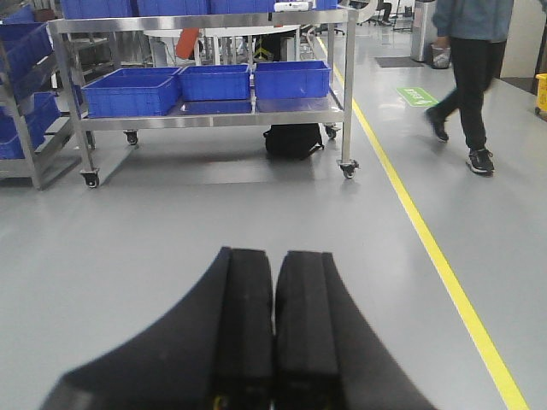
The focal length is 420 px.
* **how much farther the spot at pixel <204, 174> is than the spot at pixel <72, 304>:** 3.1 ft.
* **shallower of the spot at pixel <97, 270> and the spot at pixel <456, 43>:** The spot at pixel <97, 270>.
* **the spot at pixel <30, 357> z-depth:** 4.2 ft.
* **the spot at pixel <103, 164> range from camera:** 8.6 ft.
